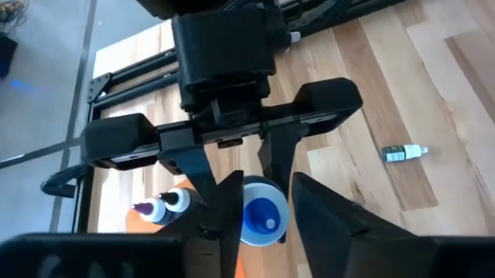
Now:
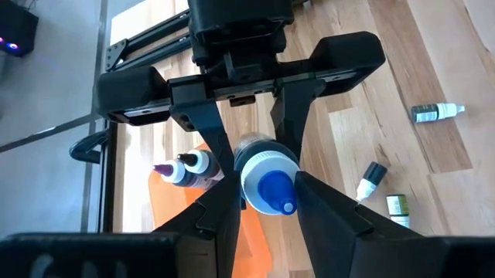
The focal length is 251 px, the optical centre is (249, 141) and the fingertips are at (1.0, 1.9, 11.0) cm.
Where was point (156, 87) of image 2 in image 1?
[144, 133]
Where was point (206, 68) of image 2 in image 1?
[193, 113]
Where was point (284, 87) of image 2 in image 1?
[270, 130]
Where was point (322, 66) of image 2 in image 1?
[305, 109]
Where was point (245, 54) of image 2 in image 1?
[232, 100]
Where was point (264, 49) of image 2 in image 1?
[250, 96]
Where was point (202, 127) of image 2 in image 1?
[189, 170]
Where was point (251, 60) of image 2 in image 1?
[238, 106]
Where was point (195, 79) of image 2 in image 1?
[183, 124]
